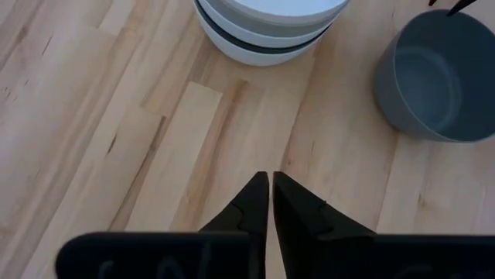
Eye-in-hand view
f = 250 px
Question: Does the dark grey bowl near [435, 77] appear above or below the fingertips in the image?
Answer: above

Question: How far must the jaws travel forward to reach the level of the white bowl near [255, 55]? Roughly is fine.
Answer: 7 inches

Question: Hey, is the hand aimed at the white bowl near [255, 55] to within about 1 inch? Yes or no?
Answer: no

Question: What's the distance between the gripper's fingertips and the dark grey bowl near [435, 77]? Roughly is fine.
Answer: 14 inches

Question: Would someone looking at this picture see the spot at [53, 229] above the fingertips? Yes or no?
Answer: no

